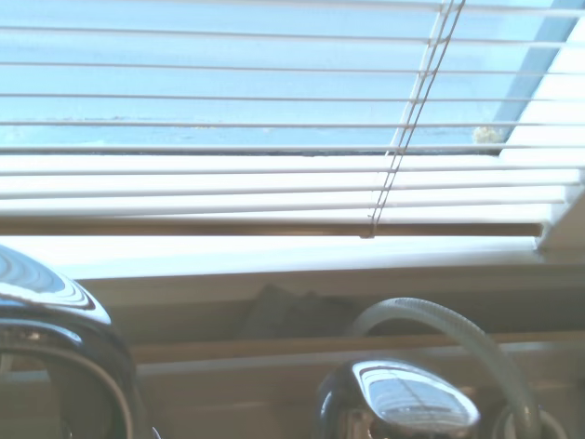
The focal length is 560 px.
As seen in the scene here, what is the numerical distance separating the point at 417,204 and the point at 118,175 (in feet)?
0.967

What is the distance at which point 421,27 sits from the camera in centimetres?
45.0

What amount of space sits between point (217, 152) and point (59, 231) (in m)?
0.162

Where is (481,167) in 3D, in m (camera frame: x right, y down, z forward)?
(0.193, -0.053, 0.570)

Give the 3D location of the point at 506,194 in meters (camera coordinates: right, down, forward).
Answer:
(0.228, -0.026, 0.594)

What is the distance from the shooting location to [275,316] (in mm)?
539

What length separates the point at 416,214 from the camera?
587 mm

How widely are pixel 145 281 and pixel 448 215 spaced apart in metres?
0.318

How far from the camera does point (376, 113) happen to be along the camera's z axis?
519 millimetres

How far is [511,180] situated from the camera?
0.586 m

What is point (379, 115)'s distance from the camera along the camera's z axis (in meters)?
0.520

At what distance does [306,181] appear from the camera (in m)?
0.558

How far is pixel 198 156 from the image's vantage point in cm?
54.0

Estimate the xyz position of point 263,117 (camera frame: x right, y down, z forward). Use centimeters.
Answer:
(-2.6, -9.3, 51.1)

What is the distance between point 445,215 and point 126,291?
332 millimetres

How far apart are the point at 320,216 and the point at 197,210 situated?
12.5 cm

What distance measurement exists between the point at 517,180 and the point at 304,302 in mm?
258

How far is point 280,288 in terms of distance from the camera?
0.548 meters
